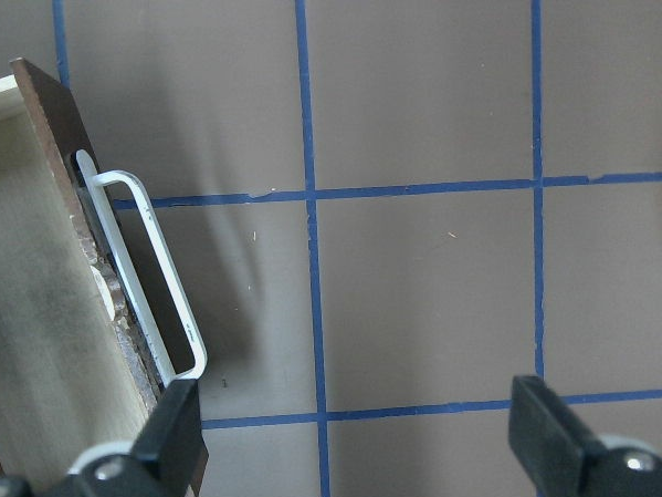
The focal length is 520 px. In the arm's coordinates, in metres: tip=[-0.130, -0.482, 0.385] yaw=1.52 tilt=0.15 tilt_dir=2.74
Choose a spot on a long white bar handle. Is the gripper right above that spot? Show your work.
Long white bar handle: at (95, 182)
Going straight down, the gripper lands at: (318, 279)
Offset right in the image ≈ -0.160 m
Offset up in the image ≈ 0.085 m
Image right, in the arm's axes = (cos(yaw), sin(yaw)) = (cos(1.52), sin(1.52)) = (0.051, 0.999)
Image up, in the arm's axes = (-sin(yaw), cos(yaw)) = (-0.999, 0.051)
Move = offset right × image right + offset up × image up = -0.160 × (0.051, 0.999) + 0.085 × (-0.999, 0.051) = (-0.093, -0.156) m
New position = tip + move = (-0.130, -0.482) + (-0.093, -0.156) = (-0.223, -0.638) m
Length of the move = √((-0.093)² + (-0.156)²) = 0.182 m
Lined up (within 0.02 m)? 0.182 ≥ 0.02, so no
